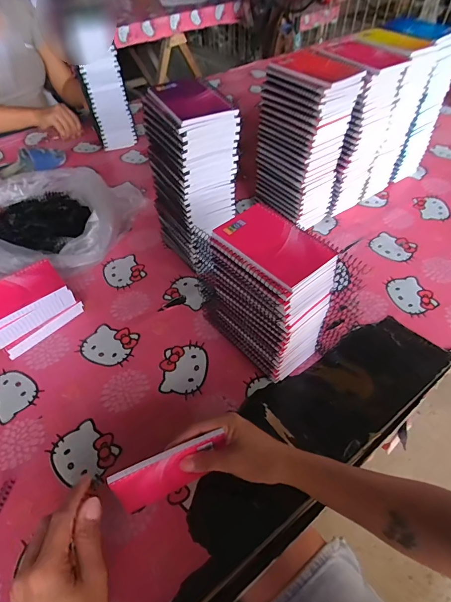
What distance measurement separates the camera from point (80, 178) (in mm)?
742

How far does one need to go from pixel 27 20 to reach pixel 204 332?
1.188m

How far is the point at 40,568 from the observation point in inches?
11.64

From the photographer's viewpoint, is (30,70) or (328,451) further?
(30,70)

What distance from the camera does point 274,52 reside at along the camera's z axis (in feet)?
7.115

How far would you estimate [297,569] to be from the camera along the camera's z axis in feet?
1.551

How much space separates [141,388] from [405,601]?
3.812ft

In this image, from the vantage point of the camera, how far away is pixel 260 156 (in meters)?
0.708

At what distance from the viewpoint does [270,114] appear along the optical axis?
634 mm

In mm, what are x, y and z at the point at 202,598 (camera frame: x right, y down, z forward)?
(-24, 319, 388)

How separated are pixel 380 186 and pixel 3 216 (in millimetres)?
798

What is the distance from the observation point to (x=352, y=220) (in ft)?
2.529

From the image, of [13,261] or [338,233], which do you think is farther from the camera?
[338,233]

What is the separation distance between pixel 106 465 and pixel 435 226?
0.761 m

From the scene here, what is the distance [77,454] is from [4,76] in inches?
48.50

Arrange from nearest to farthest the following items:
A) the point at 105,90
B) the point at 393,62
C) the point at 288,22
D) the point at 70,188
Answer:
the point at 393,62, the point at 70,188, the point at 105,90, the point at 288,22

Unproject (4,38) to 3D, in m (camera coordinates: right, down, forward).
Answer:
(-0.661, -0.785, 1.083)

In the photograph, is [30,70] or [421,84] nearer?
[421,84]

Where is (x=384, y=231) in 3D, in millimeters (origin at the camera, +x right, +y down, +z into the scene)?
(327, -143, 744)

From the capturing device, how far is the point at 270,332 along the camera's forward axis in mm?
455

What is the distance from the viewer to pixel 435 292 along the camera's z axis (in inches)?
24.91

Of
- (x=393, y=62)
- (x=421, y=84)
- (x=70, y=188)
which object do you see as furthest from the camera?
(x=70, y=188)

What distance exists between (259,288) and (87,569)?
0.996 feet
